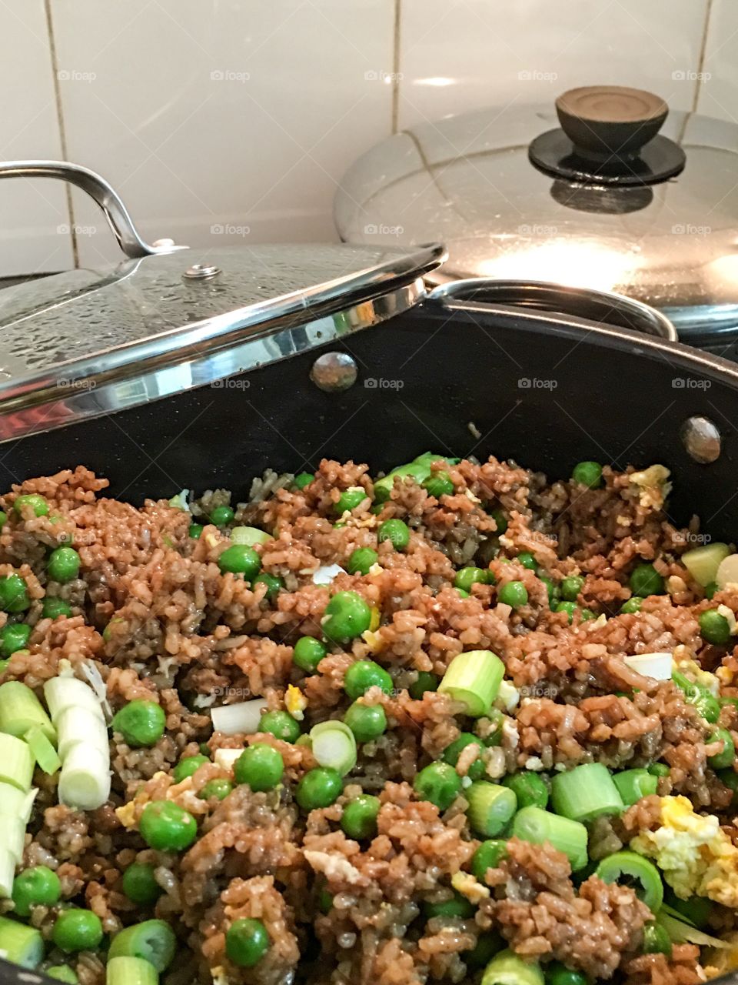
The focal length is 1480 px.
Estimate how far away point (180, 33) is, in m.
0.711
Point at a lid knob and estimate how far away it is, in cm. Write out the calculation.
Position in the image: (610, 118)
Endpoints: (558, 116), (664, 119)
Apparent size = √((664 − 558)² + (119 − 116)²) = 106 px
Real size ≈ 4.7 cm
Distance = focal length × real size ÷ apparent size = 1480 × 4.7 ÷ 106 = 65.6 cm
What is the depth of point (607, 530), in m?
0.602
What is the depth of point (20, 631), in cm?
56.1
